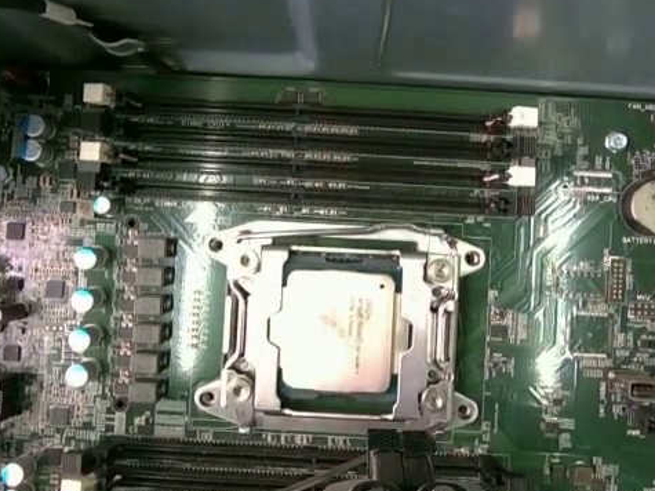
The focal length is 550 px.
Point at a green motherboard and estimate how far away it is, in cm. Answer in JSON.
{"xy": [586, 366], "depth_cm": 20.0}
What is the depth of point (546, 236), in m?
0.202
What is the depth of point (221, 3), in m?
0.154
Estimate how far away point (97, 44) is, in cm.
18.4
